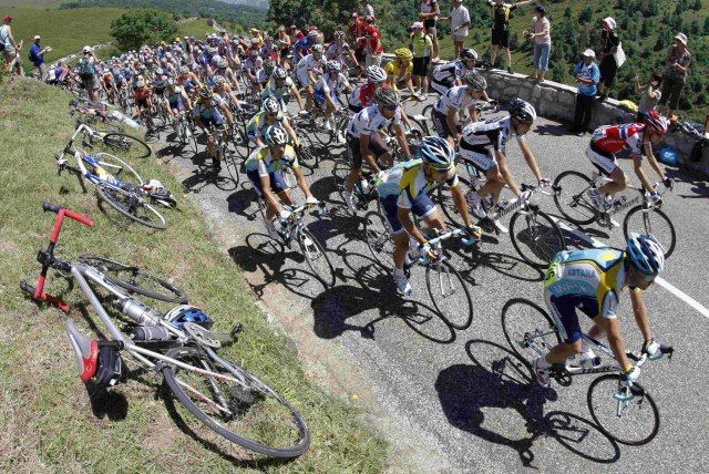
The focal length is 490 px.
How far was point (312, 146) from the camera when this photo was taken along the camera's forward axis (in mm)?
12477

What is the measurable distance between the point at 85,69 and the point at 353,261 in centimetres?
1505

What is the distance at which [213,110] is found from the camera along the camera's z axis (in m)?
12.5

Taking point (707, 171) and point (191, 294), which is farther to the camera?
point (707, 171)

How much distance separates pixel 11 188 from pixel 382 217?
7.06m

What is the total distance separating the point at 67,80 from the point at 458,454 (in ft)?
102

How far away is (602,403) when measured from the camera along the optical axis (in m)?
5.71

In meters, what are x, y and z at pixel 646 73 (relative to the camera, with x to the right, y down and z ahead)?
(42.88, -24.01, 71.62)

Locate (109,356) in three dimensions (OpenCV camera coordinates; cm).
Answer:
(-227, 110, 450)

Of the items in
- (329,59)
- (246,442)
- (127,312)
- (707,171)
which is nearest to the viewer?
(246,442)

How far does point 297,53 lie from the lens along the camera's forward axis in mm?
19984

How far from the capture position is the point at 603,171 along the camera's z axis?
28.8ft

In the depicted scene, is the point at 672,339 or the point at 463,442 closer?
the point at 463,442

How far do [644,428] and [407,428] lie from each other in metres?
2.65

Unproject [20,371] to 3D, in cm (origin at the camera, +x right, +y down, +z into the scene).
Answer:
(-364, 147, 531)

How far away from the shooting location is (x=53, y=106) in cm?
1634

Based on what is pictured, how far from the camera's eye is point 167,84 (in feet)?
51.1

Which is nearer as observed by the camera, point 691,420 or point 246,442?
point 246,442

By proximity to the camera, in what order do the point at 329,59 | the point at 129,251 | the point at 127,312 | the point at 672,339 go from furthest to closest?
the point at 329,59 → the point at 129,251 → the point at 672,339 → the point at 127,312

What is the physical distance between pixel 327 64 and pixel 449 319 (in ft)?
28.9

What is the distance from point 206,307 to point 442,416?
369 cm

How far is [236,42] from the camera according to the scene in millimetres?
26156

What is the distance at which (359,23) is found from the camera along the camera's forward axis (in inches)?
717
